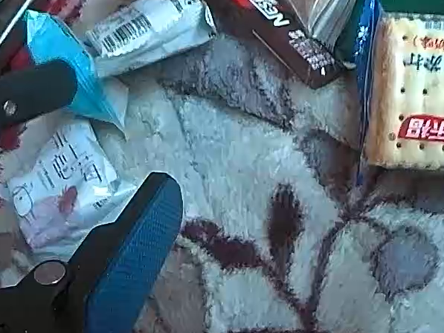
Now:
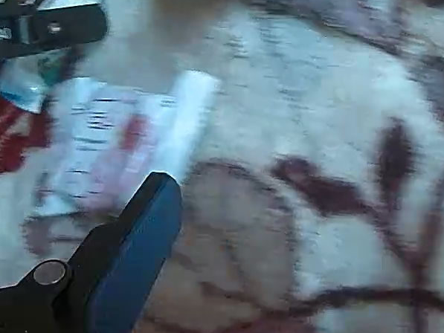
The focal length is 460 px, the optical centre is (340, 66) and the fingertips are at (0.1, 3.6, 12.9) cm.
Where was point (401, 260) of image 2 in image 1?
[294, 306]
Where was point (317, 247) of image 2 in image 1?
[223, 296]
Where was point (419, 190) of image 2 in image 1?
[307, 246]
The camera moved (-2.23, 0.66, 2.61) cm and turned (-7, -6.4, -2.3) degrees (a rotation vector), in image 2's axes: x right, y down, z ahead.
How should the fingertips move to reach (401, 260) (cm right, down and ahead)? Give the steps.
Same point in image 1: (294, 306)
Lens distortion: too large to triangulate
Depth by eye ≈ 13.7 cm
Right of the camera ≈ 2.0 cm
Down from the camera ≈ 6.2 cm
Offset = (right, down, depth) - fingertips = (2.0, 6.2, 13.7) - (0.1, 3.6, 12.9) = (1.9, 2.6, 0.8) cm
Between the fingers? no
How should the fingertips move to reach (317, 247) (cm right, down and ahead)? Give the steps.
Same point in image 1: (223, 296)
Lens distortion: too large to triangulate
Depth by eye ≈ 14.4 cm
Right of the camera ≈ -0.7 cm
Down from the camera ≈ 6.0 cm
Offset = (right, down, depth) - fingertips = (-0.7, 6.0, 14.4) - (0.1, 3.6, 12.9) = (-0.8, 2.4, 1.5) cm
Between the fingers? no
